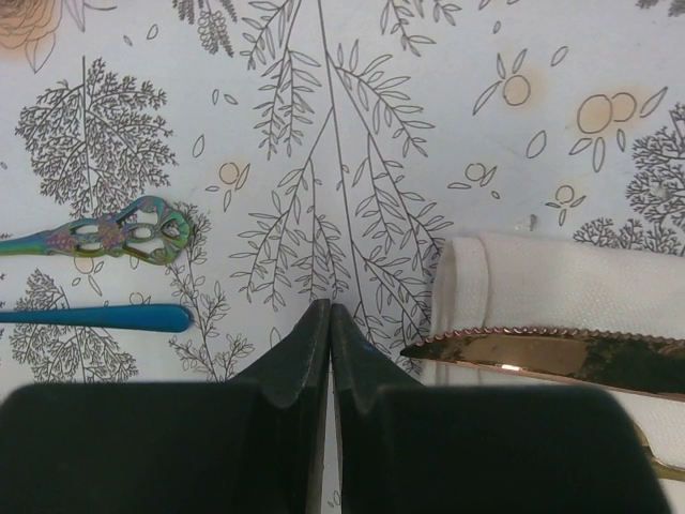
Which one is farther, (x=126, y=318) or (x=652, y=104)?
(x=126, y=318)

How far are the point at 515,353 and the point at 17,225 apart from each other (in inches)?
7.56

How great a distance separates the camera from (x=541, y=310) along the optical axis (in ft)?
0.424

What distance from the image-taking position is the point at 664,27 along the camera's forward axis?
0.117m

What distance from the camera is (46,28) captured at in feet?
0.477

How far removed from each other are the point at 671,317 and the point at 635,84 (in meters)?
0.070

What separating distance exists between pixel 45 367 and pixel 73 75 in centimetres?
12.2

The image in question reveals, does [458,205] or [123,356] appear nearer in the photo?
[458,205]

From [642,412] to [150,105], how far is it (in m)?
0.193

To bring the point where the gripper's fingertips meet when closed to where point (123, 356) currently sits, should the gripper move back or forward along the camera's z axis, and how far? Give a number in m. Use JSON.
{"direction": "forward", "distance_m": 0.023}

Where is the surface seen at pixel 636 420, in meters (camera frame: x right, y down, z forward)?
(0.097, 0.051, 0.134)

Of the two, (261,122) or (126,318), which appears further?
(126,318)

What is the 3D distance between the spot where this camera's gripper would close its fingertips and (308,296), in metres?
0.010

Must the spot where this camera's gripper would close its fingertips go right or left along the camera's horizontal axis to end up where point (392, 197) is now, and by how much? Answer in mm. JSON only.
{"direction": "right", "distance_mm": 21}

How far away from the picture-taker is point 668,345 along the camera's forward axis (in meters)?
0.123

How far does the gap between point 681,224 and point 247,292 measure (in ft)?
0.471

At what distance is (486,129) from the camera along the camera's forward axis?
13.0cm

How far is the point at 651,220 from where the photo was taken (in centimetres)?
12.8

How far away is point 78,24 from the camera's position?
0.143 meters

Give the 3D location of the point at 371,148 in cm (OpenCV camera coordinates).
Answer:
(1.2, -3.7, 13.7)

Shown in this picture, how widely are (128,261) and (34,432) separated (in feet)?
0.467

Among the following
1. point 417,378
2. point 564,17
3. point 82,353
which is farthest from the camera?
point 82,353

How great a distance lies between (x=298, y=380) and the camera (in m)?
0.079

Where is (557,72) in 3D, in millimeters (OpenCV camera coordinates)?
(66, -56, 123)

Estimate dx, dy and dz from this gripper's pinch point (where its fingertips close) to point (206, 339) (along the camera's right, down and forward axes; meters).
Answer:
(-0.049, 0.013, 0.015)

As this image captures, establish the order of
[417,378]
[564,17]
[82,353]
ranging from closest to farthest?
[564,17] < [417,378] < [82,353]

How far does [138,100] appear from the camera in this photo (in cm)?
14.6
